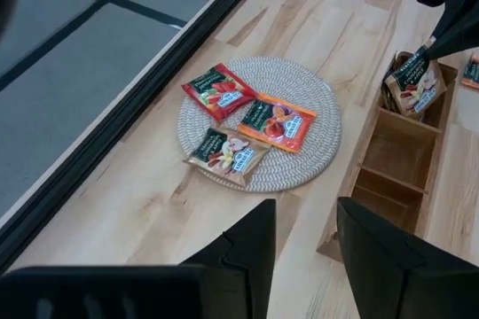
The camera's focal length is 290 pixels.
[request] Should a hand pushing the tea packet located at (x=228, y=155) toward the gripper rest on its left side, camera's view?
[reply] yes
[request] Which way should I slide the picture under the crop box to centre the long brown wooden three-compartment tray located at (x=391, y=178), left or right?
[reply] left
